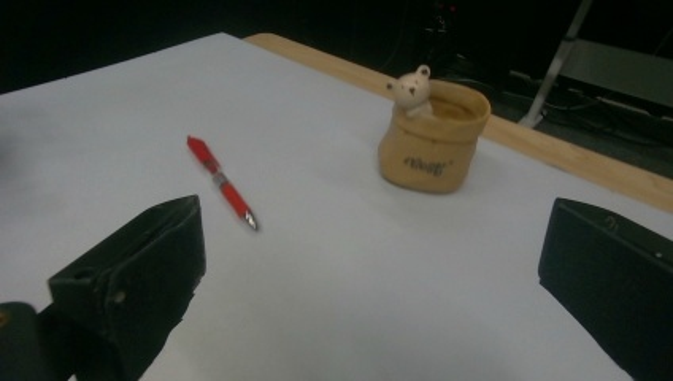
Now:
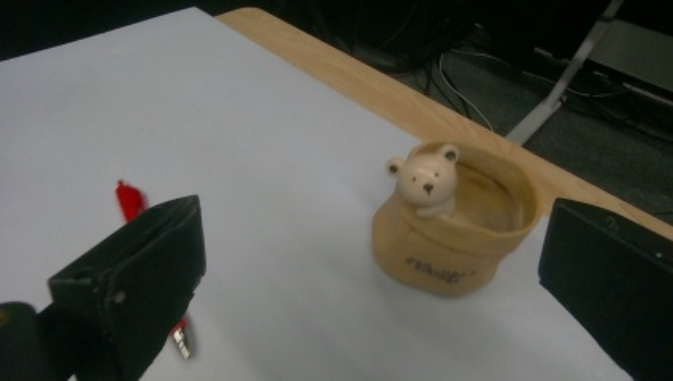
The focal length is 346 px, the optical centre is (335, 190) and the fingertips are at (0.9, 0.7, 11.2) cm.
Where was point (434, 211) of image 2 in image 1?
[417, 111]
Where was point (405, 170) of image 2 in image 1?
[396, 85]
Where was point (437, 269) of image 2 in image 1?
[425, 162]
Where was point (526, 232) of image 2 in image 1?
[484, 120]
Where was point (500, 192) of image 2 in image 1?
[465, 114]
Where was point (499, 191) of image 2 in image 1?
[464, 113]
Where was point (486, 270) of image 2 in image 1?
[461, 159]
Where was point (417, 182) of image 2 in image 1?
[404, 89]
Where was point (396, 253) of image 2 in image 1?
[396, 157]
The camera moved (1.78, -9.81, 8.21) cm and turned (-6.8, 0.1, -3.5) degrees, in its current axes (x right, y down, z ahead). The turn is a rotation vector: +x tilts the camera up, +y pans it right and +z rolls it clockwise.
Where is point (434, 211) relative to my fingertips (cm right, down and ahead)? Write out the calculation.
Same point in image 1: (417, 111)
Lens distortion: small
With the camera's turn undone = (417, 111) rotated by (6.8, -0.1, 3.5) degrees = (425, 72)
Disparity in y = 72 − 211 = -139 px
Pixels from centre = 72 − 190 = -118 px
Depth = (focal length × move down − pixels from centre × move ahead) ÷ disparity = (346 × (-9.81) − (-118) × 8.21) ÷ (-139) = (-3394.26 − (-968.78)) ÷ (-139) = -2425.48 ÷ (-139) = 17.4 cm
Right of the camera = (x − centre x) × depth ÷ focal length = (434 − 335) × 17.4 ÷ 346 = 5.0 cm
Down from the camera = (y − centre y) × depth ÷ focal length = (211 − 190) × 17.4 ÷ 346 = 1.1 cm
From the fingertips = (right, down, depth) − fingertips = (5.0, 1.1, 17.4) − (0.9, 0.7, 11.2) = (4.1, 0.4, 6.2) cm
Between the fingers? no
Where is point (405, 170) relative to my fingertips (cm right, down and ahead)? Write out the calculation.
Same point in image 1: (396, 85)
Lens distortion: small
With the camera's turn undone = (396, 85) rotated by (6.8, -0.1, 3.5) degrees = (406, 42)
Disparity in y = 42 − 170 = -128 px
Pixels from centre = 42 − 190 = -148 px
Depth = (focal length × move down − pixels from centre × move ahead) ÷ disparity = (346 × (-9.81) − (-148) × 8.21) ÷ (-128) = (-3394.26 − (-1215.08)) ÷ (-128) = -2179.18 ÷ (-128) = 17.0 cm
Right of the camera = (x − centre x) × depth ÷ focal length = (405 − 335) × 17.0 ÷ 346 = 3.4 cm
Down from the camera = (y − centre y) × depth ÷ focal length = (170 − 190) × 17.0 ÷ 346 = -1.0 cm
From the fingertips = (right, down, depth) − fingertips = (3.4, -1.0, 17.0) − (0.9, 0.7, 11.2) = (2.5, -1.7, 5.8) cm
Between the fingers? no
